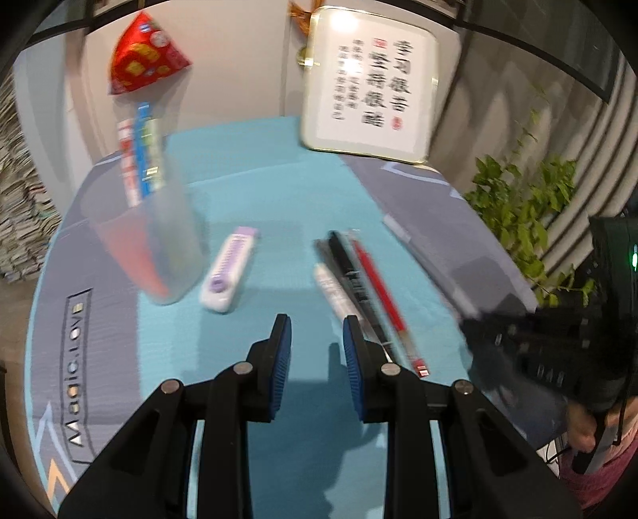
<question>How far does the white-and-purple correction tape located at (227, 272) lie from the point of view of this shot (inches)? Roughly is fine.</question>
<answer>Depth: 7 inches.</answer>
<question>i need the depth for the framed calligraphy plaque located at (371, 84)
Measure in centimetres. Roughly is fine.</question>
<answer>Close to 28 centimetres.</answer>
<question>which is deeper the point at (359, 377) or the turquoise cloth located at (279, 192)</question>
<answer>The turquoise cloth located at (279, 192), it's more distant.</answer>
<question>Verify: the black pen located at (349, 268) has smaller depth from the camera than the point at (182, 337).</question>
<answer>no</answer>
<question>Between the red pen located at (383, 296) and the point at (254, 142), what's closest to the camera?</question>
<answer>The red pen located at (383, 296) is closer.</answer>
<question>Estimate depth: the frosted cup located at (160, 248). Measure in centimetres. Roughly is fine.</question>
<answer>About 13 centimetres.</answer>
